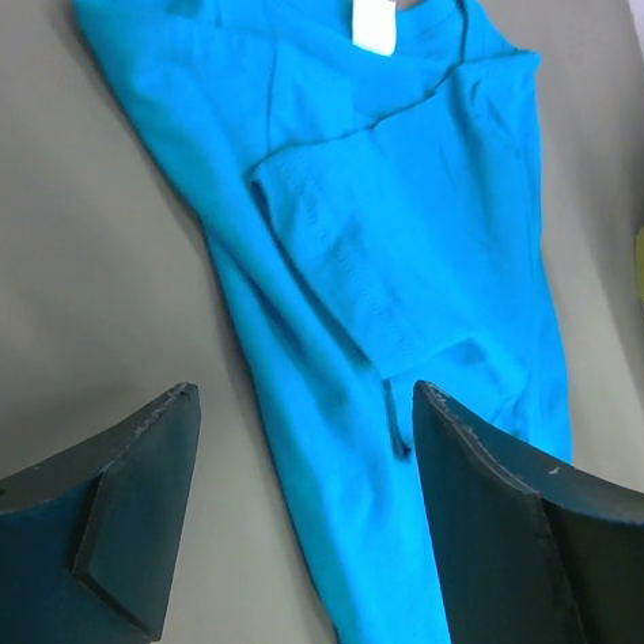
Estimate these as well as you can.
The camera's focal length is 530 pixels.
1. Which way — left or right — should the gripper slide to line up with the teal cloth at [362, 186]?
right
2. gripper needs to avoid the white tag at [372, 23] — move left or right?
left
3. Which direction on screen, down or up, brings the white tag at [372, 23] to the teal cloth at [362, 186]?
down
